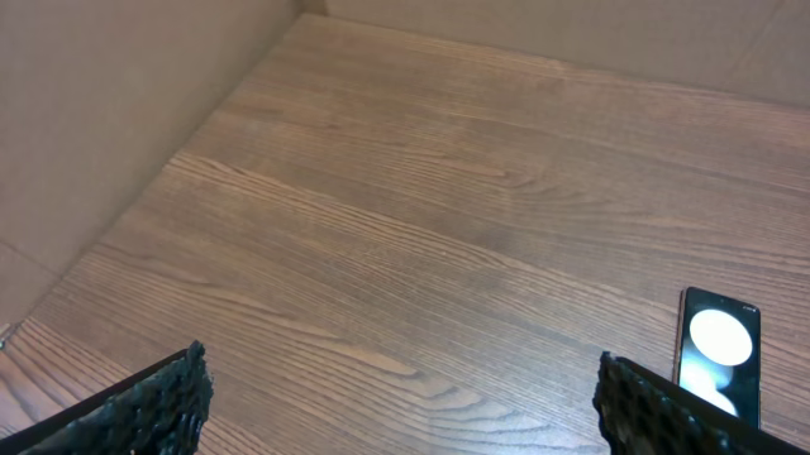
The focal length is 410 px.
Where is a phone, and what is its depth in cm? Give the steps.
Position in the image: (718, 329)
Edge pixels: (676, 357), (760, 357)
Size in pixels = 760 - 676 = 84 px
True size ≈ 7.8 cm
Depth = focal length · true size / size in pixels = 410 · 7.8 / 84 = 38.1 cm
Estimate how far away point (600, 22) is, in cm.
59.9
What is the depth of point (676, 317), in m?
0.434
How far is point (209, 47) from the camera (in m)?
0.640
